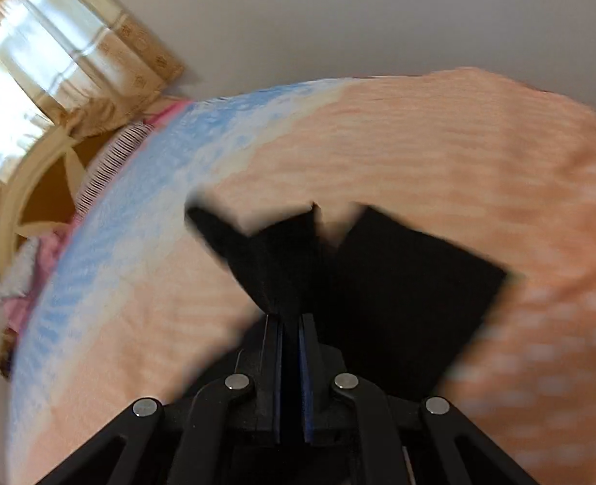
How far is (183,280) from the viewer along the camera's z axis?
1.031ft

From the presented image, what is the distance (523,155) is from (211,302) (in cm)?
28.8

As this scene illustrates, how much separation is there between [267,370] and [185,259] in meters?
0.29

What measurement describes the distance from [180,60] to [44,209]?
1.24 meters

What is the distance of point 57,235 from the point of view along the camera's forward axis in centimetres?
119.4

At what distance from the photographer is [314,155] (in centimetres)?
31.0

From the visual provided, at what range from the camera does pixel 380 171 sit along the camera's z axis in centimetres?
23.7

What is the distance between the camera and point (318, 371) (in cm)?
8.0

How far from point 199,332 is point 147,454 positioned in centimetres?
21.0

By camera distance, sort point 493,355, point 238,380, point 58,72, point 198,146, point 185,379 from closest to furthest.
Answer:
point 238,380
point 493,355
point 185,379
point 198,146
point 58,72

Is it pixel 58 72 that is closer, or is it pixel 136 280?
pixel 136 280

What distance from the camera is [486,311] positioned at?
127 millimetres

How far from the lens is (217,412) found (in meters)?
0.06

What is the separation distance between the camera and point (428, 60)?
867mm

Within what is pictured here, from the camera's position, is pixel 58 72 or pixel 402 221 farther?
pixel 58 72

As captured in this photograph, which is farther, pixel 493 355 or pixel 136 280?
pixel 136 280

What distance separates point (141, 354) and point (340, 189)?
0.27 m

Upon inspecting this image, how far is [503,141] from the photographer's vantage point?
18.1cm

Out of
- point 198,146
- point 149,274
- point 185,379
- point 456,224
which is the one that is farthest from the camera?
point 198,146

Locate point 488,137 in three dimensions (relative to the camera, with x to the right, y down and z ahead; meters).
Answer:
(0.152, -0.083, 0.191)

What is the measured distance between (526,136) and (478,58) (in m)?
0.89

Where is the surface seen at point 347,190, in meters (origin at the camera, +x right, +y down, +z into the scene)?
(0.041, -0.043, 0.244)

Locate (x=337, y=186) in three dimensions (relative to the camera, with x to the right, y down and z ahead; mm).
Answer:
(35, -48, 255)
